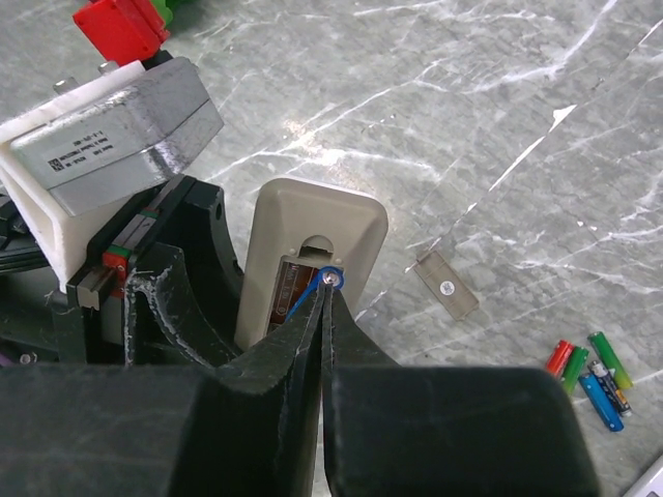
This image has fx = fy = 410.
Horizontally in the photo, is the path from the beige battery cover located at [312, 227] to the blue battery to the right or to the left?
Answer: Right.
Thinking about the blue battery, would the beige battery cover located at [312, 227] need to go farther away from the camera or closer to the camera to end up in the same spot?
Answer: Farther.
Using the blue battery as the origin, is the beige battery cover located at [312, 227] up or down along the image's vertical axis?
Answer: Up.
